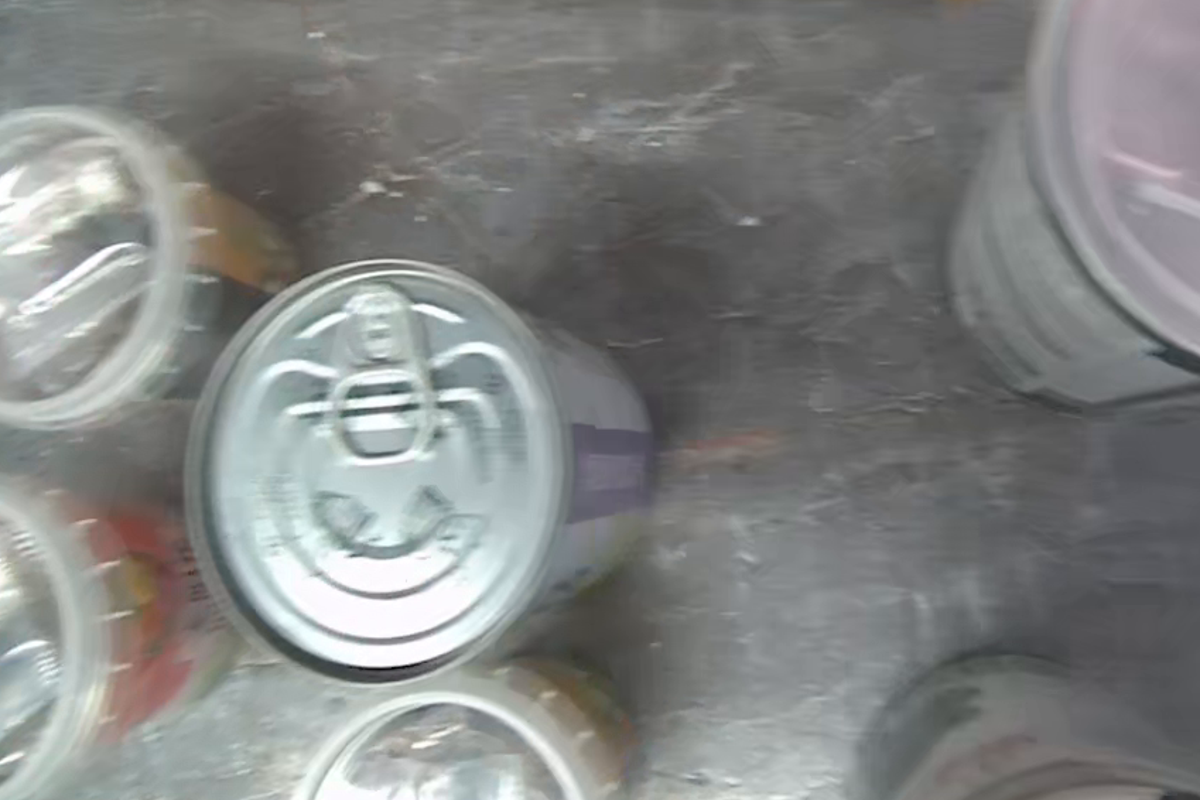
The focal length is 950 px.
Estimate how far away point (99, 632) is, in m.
0.205
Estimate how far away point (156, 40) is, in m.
0.292
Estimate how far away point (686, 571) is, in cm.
25.5
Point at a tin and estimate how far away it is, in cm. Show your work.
Position in the image: (419, 445)
Opposite edges: (286, 292), (520, 626)
Apparent size = √((520 - 286)² + (626 - 292)²) = 408 px
Actual size ≈ 7.7 cm
Depth = focal length × actual size / apparent size = 950 × 7.7 / 408 = 17.9 cm
